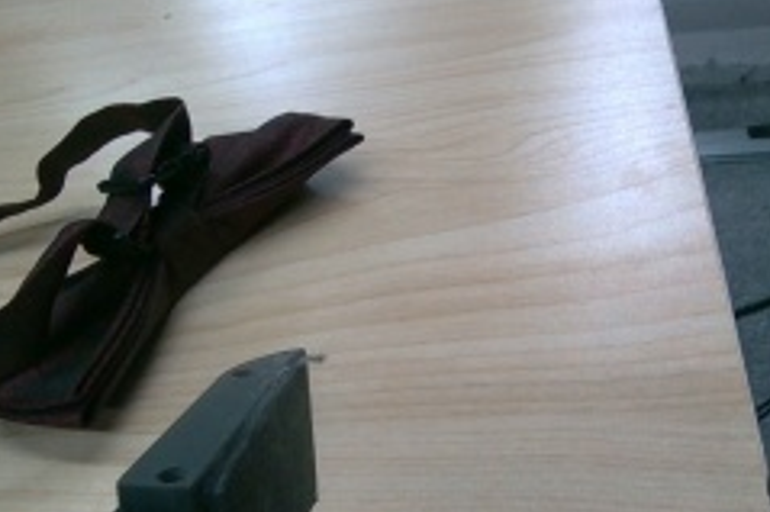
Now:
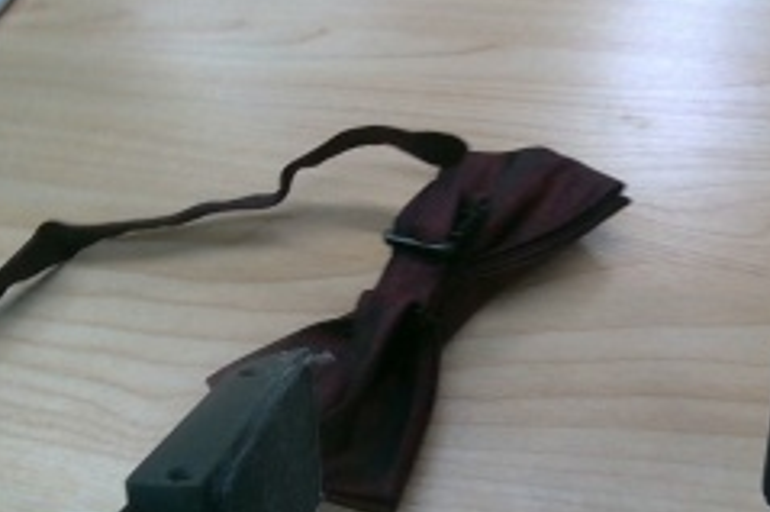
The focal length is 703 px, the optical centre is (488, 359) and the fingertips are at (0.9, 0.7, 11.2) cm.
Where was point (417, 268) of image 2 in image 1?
[127, 207]
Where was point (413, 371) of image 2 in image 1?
[123, 296]
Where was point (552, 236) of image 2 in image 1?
[279, 174]
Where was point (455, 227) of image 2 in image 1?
[160, 165]
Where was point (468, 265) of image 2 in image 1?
[195, 209]
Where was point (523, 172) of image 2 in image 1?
[264, 132]
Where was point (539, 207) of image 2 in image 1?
[278, 158]
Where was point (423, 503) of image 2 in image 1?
[138, 423]
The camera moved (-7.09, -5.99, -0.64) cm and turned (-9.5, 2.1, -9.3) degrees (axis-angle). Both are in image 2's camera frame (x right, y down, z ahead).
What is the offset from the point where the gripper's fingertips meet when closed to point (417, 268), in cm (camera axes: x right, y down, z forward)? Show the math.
Same point in image 1: (127, 207)
Lens distortion: small
Corrected for the turn = (127, 207) rotated by (9.5, -2.1, 9.3) degrees = (113, 10)
Shift in x = 113 - 417 = -304 px
Pixels from centre = 113 - 488 = -375 px
Depth = (focal length * move right - pixels from centre * move ahead) / shift = (703 * (-7.09) - (-375) * (-0.64)) / (-304) = (-4984.27 - 240) / (-304) = -5224.27 / (-304) = 17.2 cm
Right of the camera = (x - centre x) * depth / focal length = (417 - 488) * 17.2 / 703 = -1.7 cm
Down from the camera = (y - centre y) * depth / focal length = (268 - 359) * 17.2 / 703 = -2.2 cm
Offset = (right, down, depth) - fingertips = (-1.7, -2.2, 17.2) - (0.9, 0.7, 11.2) = (-2.6, -2.9, 6.0) cm
Would closing now pinch that exact spot? no
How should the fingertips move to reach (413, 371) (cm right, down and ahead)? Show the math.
Same point in image 1: (123, 296)
Lens distortion: small
Corrected for the turn = (123, 296) rotated by (9.5, -2.1, 9.3) degrees = (101, 109)
Shift in x = 101 - 413 = -312 px
Pixels from centre = 101 - 488 = -387 px
Depth = (focal length * move right - pixels from centre * move ahead) / shift = (703 * (-7.09) - (-387) * (-0.64)) / (-312) = (-4984.27 - 247.68) / (-312) = -5231.95 / (-312) = 16.8 cm
Right of the camera = (x - centre x) * depth / focal length = (413 - 488) * 16.8 / 703 = -1.8 cm
Down from the camera = (y - centre y) * depth / focal length = (371 - 359) * 16.8 / 703 = 0.3 cm
Offset = (right, down, depth) - fingertips = (-1.8, 0.3, 16.8) - (0.9, 0.7, 11.2) = (-2.7, -0.4, 5.6) cm
Would closing now pinch that exact spot? no
